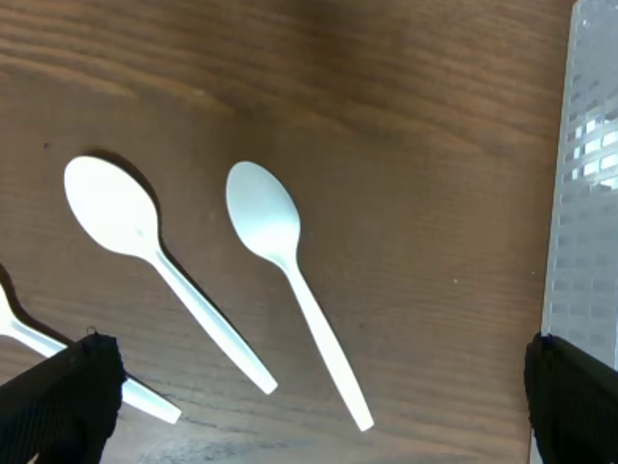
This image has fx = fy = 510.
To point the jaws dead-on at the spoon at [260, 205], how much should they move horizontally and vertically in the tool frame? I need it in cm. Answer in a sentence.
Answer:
The in-plane displacement from the gripper axis to the spoon at [260, 205] amounts to 3.4 centimetres to the left and 7.3 centimetres down.
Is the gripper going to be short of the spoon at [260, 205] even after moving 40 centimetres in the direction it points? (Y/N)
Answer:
N
